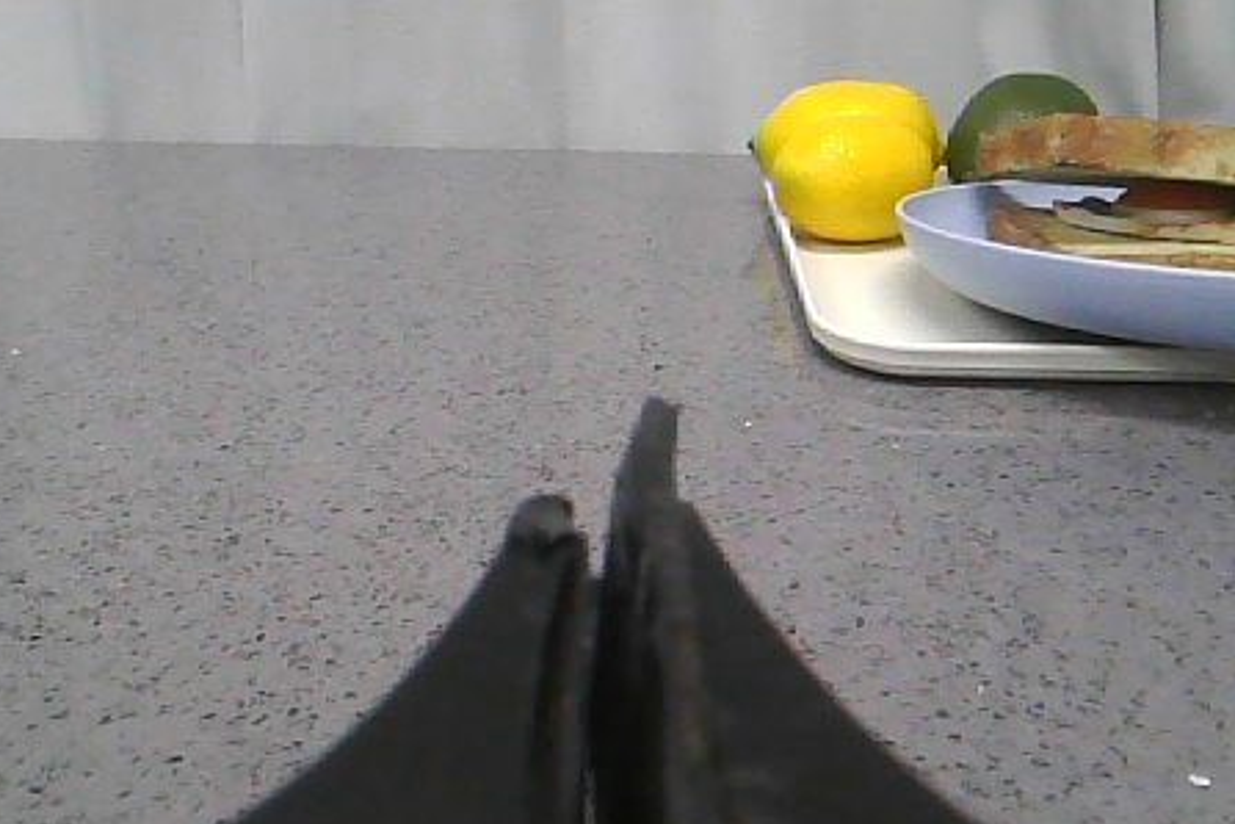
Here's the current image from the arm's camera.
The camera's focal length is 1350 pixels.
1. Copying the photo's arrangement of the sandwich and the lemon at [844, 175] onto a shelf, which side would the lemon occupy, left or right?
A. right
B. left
B
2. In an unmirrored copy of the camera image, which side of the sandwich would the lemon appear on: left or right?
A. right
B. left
B
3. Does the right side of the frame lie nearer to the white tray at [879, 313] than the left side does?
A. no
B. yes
B
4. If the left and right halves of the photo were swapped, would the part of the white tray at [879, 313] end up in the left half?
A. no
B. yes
B
